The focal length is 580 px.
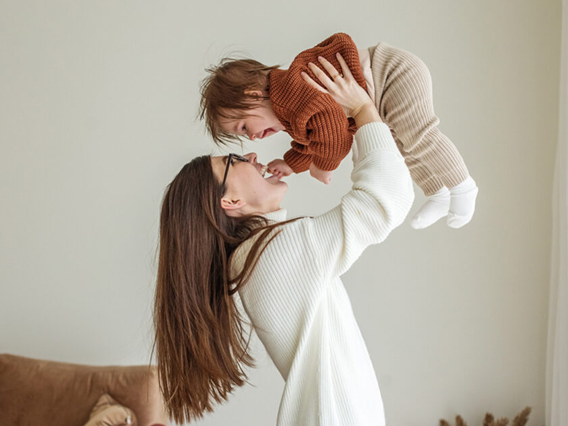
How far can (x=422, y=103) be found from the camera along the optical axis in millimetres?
1389

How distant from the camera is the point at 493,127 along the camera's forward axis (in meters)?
2.61

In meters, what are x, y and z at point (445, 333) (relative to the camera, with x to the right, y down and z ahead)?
(0.74, 0.56, 2.68)

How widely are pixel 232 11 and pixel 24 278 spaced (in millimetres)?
1608

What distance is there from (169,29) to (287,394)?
1.98m

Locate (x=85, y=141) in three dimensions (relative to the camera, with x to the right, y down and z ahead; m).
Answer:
(-0.94, -0.34, 2.76)

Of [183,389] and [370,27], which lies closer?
[183,389]

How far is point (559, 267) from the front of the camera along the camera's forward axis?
2220 millimetres

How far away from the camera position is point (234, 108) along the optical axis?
56.2 inches

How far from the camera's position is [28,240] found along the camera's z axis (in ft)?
9.19

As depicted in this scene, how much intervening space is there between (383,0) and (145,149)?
1.29 m

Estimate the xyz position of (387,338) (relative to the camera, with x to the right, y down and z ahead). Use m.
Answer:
(0.48, 0.58, 2.70)

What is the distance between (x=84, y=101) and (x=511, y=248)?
6.87 ft

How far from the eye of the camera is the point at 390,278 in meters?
2.68

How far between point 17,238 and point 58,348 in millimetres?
565

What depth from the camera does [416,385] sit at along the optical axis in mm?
2695

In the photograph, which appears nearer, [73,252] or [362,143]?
[362,143]

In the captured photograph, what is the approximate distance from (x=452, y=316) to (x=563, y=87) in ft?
3.61

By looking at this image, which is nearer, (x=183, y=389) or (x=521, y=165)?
(x=183, y=389)

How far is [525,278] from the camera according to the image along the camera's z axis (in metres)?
2.64

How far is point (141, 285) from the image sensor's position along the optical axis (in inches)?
109
